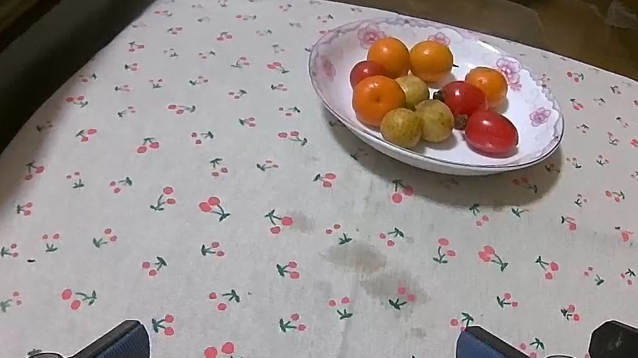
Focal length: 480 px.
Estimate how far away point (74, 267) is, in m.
0.228
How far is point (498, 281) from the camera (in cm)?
24.7
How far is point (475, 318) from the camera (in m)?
0.231
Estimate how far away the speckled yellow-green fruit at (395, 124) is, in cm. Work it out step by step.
True size ~ 2.6 cm
Edges: (381, 120), (422, 134)
Size in the image = sqrt((422 - 381)**2 + (134 - 120)**2) = 43 px
Depth = focal length * true size / size in the image = 480 * 2.6 / 43 = 29.0 cm
